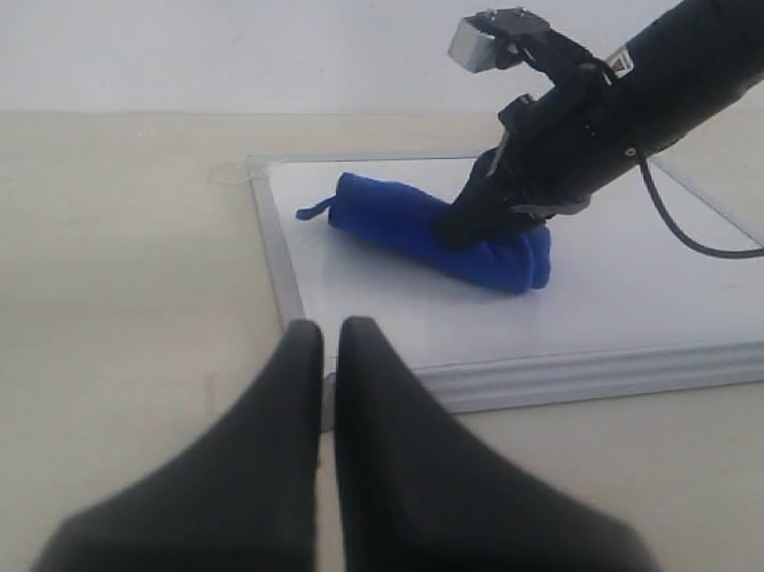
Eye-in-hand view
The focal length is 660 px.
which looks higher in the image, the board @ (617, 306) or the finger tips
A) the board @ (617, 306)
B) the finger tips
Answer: A
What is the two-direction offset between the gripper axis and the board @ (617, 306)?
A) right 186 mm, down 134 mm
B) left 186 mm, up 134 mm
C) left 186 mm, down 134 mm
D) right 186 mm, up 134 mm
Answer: A
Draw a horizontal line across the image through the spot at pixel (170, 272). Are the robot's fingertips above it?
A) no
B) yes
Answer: A
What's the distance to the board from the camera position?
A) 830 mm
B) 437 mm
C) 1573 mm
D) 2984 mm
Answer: B
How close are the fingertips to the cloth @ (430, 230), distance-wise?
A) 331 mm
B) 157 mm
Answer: A
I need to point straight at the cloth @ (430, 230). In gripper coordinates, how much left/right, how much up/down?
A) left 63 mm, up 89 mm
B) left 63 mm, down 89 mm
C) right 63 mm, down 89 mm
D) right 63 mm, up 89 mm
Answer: C
